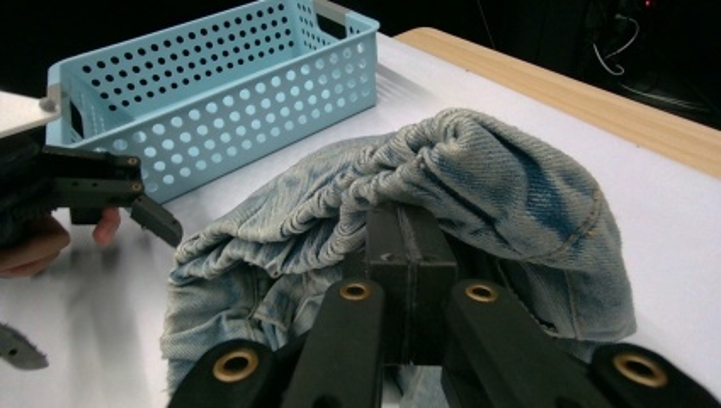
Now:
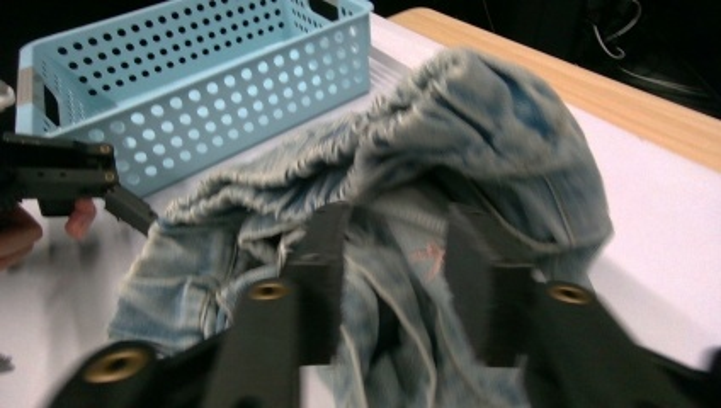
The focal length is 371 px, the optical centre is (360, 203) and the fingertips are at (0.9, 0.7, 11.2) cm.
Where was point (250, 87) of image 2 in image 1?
[263, 100]
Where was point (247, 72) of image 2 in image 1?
[261, 86]
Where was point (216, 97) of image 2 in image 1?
[232, 109]
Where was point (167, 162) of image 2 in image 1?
[184, 171]
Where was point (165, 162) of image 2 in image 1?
[182, 171]
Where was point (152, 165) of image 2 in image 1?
[169, 174]
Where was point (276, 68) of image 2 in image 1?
[287, 83]
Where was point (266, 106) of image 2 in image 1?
[277, 118]
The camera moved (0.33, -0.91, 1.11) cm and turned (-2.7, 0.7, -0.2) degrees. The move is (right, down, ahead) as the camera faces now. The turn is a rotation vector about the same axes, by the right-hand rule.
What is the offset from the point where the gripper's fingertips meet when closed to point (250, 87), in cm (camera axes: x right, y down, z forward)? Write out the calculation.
Same point in image 1: (263, 100)
Lens distortion: small
Corrected for the turn = (263, 100) rotated by (2.7, -0.7, 0.2) degrees = (257, 80)
Parallax in x = 257 − 250 = 7 px, too small to triangulate
Depth ≈ 31.1 cm
Right of the camera = (x − centre x) × depth ÷ focal length = (250 − 360) × 31.1 ÷ 371 = -9.2 cm
Down from the camera = (y − centre y) × depth ÷ focal length = (87 − 203) × 31.1 ÷ 371 = -9.7 cm
Offset = (right, down, depth) − fingertips = (-9.2, -9.7, 31.1) − (0.9, 0.7, 11.2) = (-10.1, -10.4, 19.9) cm
If I closed now, would that point be between the fingertips? no
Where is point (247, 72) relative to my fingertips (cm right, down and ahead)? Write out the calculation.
Same point in image 1: (261, 86)
Lens distortion: small
Corrected for the turn = (261, 86) rotated by (2.7, -0.7, 0.2) degrees = (255, 66)
Parallax in x = 255 − 247 = 8 px, too small to triangulate
Depth ≈ 30.1 cm
Right of the camera ≈ -9.2 cm
Down from the camera ≈ -10.8 cm
Offset = (right, down, depth) − fingertips = (-9.2, -10.8, 30.1) − (0.9, 0.7, 11.2) = (-10.1, -11.5, 18.9) cm
If I closed now, would that point be between the fingertips? no
